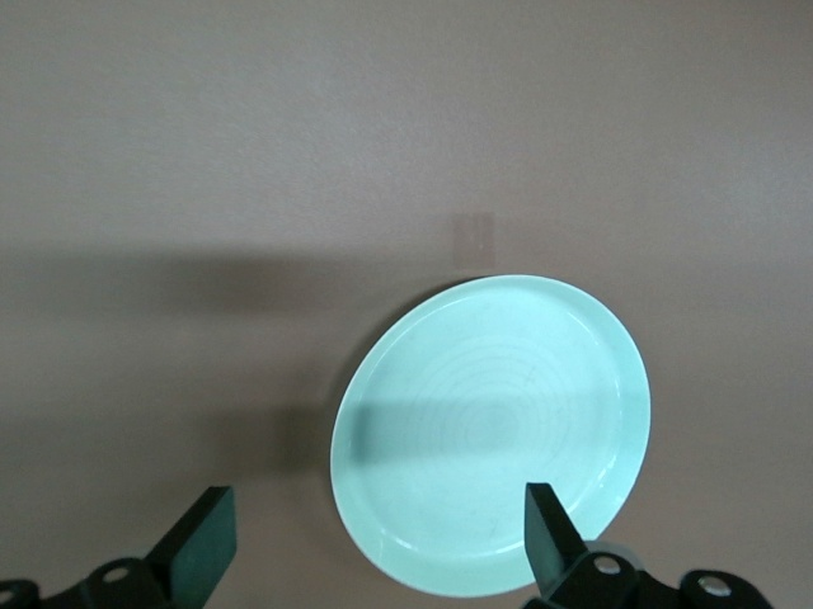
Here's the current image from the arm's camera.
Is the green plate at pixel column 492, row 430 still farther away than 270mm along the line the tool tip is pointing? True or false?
false
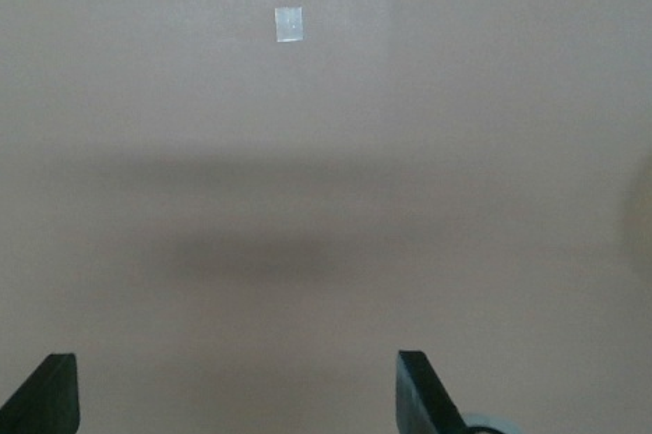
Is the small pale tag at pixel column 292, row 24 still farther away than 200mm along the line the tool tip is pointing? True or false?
true
